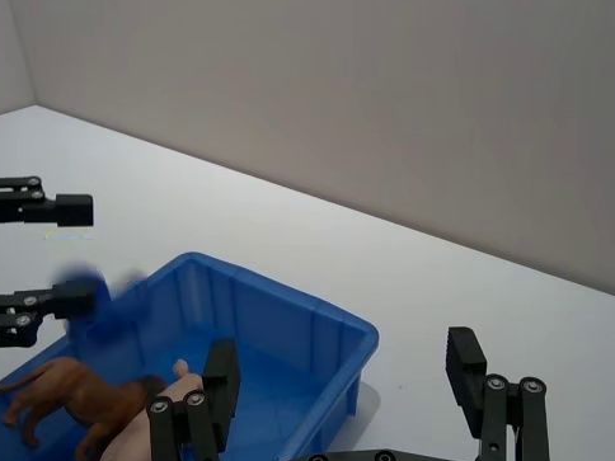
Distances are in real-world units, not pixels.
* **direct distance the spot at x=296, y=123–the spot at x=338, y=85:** 3.1 inches
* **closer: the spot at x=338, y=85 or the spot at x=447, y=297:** The spot at x=447, y=297
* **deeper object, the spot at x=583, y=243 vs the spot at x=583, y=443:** The spot at x=583, y=243
